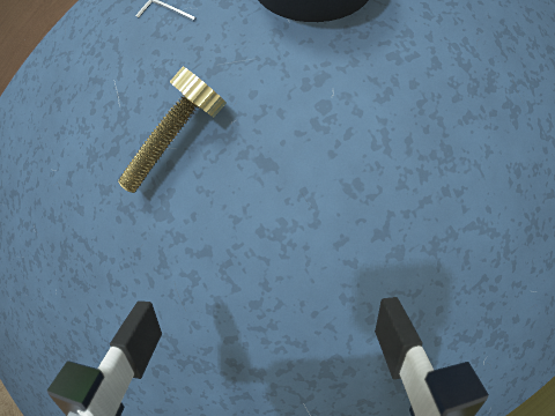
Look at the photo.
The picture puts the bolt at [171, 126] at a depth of 169 millimeters.
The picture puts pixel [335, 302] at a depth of 183 millimeters.
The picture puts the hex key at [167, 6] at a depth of 188 millimeters.
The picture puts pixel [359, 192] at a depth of 178 millimeters.
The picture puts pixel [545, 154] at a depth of 154 millimeters.
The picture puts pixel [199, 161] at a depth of 192 millimeters.
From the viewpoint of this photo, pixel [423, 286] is 174 millimeters away.
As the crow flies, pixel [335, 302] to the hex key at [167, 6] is 270 millimeters.
